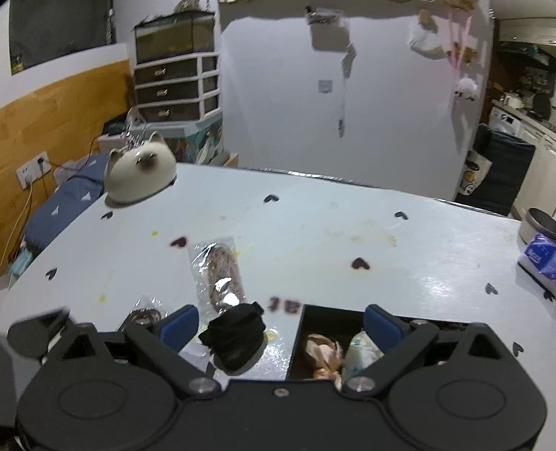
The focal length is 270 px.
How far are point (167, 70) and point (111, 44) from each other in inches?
22.68

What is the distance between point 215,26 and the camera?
36.71 inches

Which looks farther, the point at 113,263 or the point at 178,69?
the point at 178,69

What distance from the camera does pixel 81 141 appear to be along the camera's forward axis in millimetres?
965

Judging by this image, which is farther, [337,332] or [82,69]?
[82,69]

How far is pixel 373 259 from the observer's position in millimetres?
399

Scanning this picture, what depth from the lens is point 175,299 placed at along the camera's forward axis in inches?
13.30

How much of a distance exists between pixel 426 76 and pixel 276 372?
1.118m

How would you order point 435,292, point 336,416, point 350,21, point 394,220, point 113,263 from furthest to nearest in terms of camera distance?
point 350,21
point 394,220
point 113,263
point 435,292
point 336,416

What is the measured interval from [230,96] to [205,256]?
98.3cm

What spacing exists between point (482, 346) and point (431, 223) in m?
0.471

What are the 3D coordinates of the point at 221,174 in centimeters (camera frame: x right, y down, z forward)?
(-13.3, -12.2, 62.3)

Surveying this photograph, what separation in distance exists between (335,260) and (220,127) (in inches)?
40.94

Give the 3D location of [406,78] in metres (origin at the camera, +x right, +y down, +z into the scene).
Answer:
(0.502, -0.592, 0.875)

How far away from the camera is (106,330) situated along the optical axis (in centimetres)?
28.9

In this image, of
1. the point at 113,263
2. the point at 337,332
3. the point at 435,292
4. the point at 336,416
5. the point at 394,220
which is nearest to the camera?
the point at 336,416

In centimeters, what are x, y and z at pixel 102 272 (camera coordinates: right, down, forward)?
(-29.0, 7.4, 37.2)

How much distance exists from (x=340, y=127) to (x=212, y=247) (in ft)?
2.929

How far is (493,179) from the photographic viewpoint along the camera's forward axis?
0.994 m

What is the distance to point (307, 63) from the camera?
38.00 inches

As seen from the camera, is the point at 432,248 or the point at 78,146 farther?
the point at 78,146

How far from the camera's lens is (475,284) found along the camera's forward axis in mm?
343

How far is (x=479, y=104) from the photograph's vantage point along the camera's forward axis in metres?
0.809
